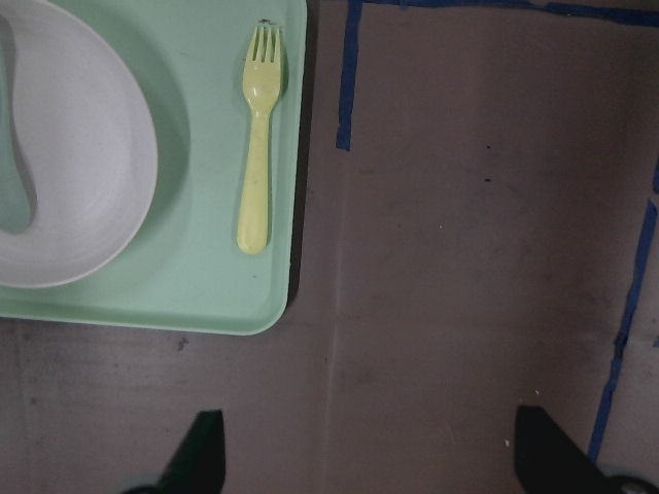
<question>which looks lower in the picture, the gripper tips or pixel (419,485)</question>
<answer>pixel (419,485)</answer>
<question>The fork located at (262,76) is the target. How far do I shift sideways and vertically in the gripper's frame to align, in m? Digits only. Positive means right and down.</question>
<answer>[-0.063, -0.161]</answer>
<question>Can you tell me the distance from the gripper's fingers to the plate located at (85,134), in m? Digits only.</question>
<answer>0.311</answer>
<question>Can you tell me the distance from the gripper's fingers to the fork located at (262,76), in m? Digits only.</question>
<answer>0.262</answer>
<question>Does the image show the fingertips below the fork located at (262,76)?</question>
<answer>yes</answer>
